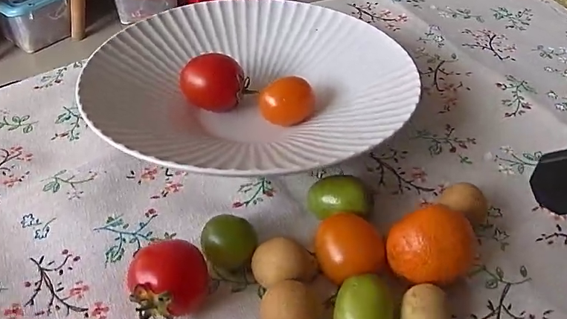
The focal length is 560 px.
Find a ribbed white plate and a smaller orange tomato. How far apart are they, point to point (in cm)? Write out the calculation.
Ribbed white plate: at (366, 82), depth ≈ 34.2 cm
Smaller orange tomato: at (287, 100), depth ≈ 32.8 cm
Difference across the image ≈ 5.6 cm
Depth difference = 34.2 - 32.8 = 1.4 cm
Straight-line distance = √(difference across the image² + depth difference²) = √(5.6² + 1.4²) = 5.8 cm
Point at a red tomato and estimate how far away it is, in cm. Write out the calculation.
Location: (167, 274)
Edges: (131, 298), (206, 263)
Apparent span = √((206 - 131)² + (298 - 263)²) = 83 px
Real span ≈ 3.7 cm
Depth = focal length × real span / apparent span = 560 × 3.7 / 83 = 25.0 cm
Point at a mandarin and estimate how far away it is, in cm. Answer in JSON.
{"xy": [431, 244], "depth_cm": 23.0}
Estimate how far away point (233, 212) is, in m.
0.299
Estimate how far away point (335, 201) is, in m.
0.271
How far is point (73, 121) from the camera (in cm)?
37.5
